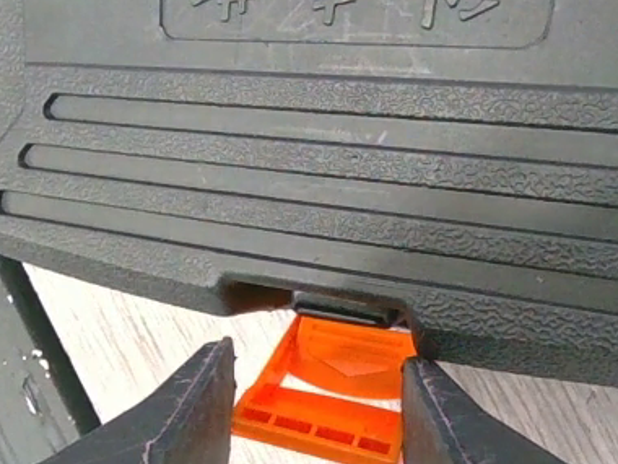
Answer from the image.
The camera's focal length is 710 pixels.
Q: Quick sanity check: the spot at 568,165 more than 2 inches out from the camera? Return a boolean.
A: true
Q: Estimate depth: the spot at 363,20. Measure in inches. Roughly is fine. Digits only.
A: 5
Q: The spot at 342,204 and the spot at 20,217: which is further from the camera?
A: spot at 20,217
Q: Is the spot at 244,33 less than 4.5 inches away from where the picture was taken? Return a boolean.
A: false
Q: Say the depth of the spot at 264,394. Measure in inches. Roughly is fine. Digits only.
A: 6
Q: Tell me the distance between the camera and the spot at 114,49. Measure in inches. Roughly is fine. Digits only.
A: 6
